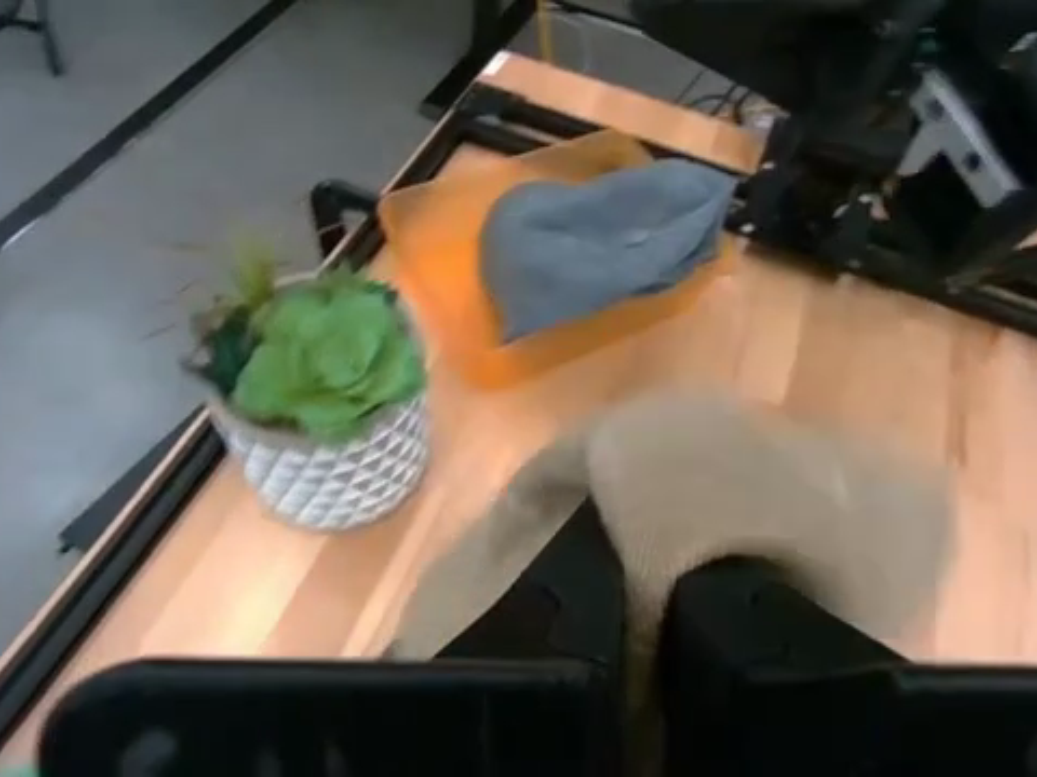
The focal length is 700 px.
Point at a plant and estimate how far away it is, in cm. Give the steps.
Position in the image: (312, 359)
Opposite edges: (201, 315), (422, 383)
Apparent size = sqrt((422 - 201)**2 + (383 - 315)**2) = 231 px
Physical size ~ 12.6 cm
Depth = focal length * physical size / apparent size = 700 * 12.6 / 231 = 38.2 cm
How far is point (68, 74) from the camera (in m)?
2.025
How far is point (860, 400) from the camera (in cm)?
61.6
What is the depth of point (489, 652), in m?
0.058
